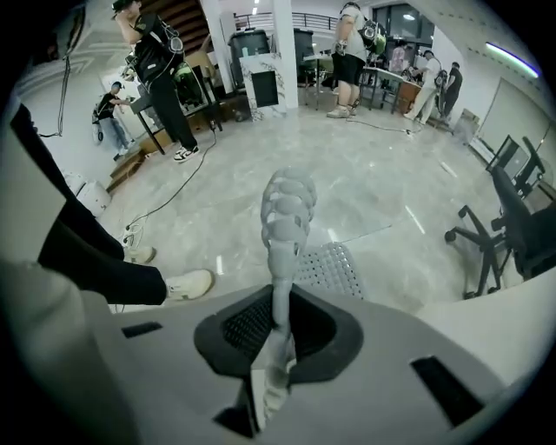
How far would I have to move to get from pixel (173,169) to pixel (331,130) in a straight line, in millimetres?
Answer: Roughly 1632 mm.
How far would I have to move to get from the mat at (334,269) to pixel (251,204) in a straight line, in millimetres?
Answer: Roughly 507 mm.
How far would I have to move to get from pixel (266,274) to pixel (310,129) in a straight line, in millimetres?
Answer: Roughly 1345 mm.
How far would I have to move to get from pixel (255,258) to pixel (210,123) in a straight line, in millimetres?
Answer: Roughly 2210 mm.
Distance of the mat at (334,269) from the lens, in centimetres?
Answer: About 47.2 cm.
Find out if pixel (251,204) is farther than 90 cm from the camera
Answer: no
